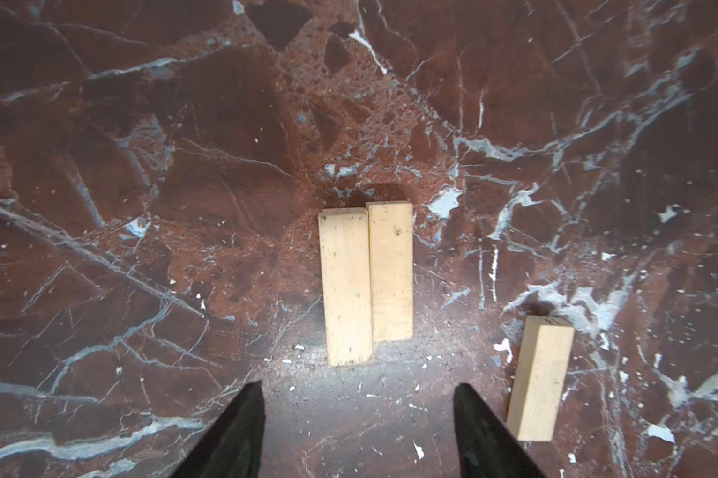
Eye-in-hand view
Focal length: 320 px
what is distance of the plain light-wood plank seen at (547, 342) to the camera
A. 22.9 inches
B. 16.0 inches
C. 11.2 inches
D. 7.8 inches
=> D
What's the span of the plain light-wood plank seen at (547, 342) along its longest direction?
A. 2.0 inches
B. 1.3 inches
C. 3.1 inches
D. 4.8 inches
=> C
